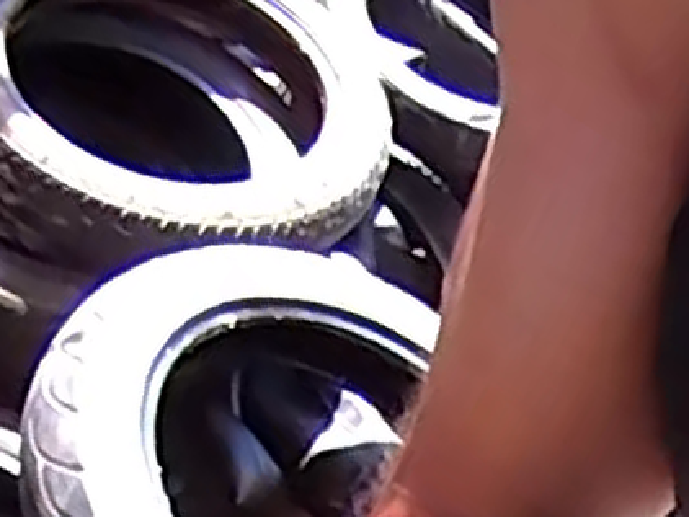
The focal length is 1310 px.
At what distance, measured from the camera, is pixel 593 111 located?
31.1 centimetres

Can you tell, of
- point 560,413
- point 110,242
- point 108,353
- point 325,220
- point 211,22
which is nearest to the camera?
point 560,413

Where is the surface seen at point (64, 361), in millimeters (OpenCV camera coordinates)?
(-158, 58, 730)

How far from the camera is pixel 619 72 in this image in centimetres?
30.1

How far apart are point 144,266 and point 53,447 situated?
0.523ft

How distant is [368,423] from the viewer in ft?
3.183

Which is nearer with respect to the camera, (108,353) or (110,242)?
(108,353)

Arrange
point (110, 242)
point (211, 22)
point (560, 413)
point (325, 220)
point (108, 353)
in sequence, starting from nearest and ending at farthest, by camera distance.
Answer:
point (560, 413), point (108, 353), point (110, 242), point (325, 220), point (211, 22)

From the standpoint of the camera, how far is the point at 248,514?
0.953m

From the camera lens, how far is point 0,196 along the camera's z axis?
34.31 inches

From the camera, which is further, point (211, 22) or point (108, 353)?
point (211, 22)

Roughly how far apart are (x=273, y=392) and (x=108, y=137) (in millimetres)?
251

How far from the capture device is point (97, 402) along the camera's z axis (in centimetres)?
70.3

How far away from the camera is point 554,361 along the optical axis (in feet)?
1.122

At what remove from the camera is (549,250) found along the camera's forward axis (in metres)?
0.331

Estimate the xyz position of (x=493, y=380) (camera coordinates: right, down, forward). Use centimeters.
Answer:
(4.1, 3.3, 36.1)

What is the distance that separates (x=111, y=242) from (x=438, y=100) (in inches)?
14.45

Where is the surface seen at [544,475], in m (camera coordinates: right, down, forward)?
(0.054, 0.059, 0.359)

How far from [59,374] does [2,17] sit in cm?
36.7

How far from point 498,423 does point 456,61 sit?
920mm

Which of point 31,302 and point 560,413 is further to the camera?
point 31,302

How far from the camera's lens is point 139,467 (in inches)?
28.16

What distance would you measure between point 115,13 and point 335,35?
0.197m
